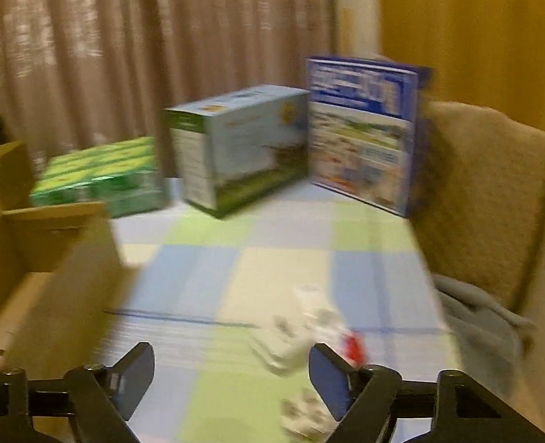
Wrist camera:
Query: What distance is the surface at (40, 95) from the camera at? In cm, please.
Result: 154.6
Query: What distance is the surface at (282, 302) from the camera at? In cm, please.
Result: 48.8
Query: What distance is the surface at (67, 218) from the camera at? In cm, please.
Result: 49.6
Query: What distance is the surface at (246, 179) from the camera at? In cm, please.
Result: 69.7
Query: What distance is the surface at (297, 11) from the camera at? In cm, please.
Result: 137.9
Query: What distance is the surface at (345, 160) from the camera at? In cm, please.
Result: 71.7
